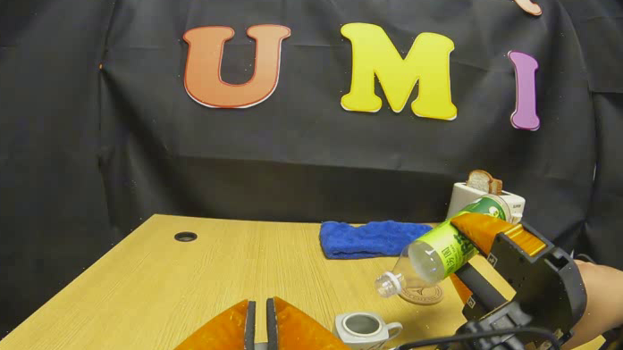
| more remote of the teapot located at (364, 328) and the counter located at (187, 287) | the counter |
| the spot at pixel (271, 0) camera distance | 70 cm |
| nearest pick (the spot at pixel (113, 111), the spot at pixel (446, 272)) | the spot at pixel (446, 272) |
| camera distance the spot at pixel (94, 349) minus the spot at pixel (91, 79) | -41 cm |
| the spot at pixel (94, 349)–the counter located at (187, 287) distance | 19 cm |
